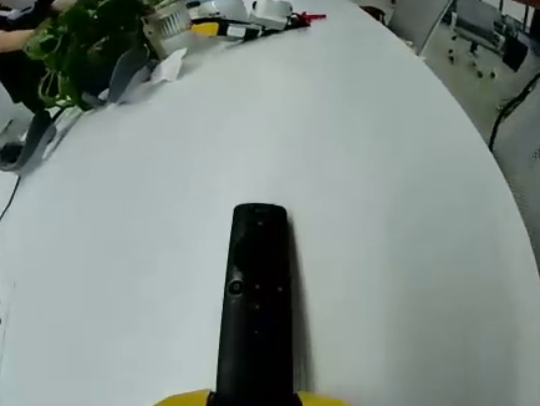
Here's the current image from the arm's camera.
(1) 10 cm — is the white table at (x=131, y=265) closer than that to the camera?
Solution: No
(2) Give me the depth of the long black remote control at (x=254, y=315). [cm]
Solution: 11.3
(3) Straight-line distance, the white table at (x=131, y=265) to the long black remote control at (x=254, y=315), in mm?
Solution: 131
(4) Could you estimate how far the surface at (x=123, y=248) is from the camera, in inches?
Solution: 7.9
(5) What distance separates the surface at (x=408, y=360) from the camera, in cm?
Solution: 11.8
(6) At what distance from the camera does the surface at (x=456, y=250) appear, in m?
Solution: 0.152
